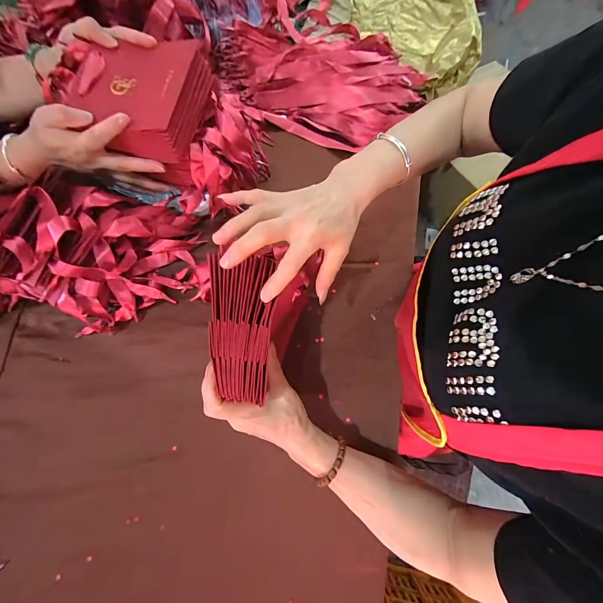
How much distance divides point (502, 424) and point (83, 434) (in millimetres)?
468

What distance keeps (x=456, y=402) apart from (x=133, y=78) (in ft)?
1.650

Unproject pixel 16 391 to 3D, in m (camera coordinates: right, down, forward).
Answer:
(-0.391, 0.123, 0.385)

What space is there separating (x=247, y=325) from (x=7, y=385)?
0.386m

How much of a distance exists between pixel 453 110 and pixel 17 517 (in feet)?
2.296

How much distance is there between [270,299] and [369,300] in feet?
0.637

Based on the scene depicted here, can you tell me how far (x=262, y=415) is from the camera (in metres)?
0.264

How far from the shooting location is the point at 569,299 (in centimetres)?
15.8

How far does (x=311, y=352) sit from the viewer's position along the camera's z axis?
1.275ft

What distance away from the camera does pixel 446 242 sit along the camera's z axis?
22.7 centimetres

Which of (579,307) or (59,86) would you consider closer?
(579,307)

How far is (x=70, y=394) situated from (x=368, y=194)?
46.3cm

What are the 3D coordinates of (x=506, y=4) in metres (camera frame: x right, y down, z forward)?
(1.027, -1.486, 1.401)

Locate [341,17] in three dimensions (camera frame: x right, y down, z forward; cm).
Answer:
(7.9, -56.1, 55.5)

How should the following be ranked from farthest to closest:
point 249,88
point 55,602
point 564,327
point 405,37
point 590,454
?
point 405,37 > point 249,88 > point 55,602 > point 564,327 > point 590,454

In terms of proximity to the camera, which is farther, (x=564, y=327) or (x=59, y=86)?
(x=59, y=86)

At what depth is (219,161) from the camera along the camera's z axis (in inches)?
14.69

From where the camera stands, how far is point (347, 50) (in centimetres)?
48.2

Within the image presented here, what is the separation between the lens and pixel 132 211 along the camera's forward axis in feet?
1.254

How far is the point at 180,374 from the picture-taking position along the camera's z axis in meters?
0.393

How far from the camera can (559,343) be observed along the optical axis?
157 mm

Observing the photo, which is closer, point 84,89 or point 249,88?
point 84,89

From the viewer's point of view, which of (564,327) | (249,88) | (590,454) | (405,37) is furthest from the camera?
(405,37)
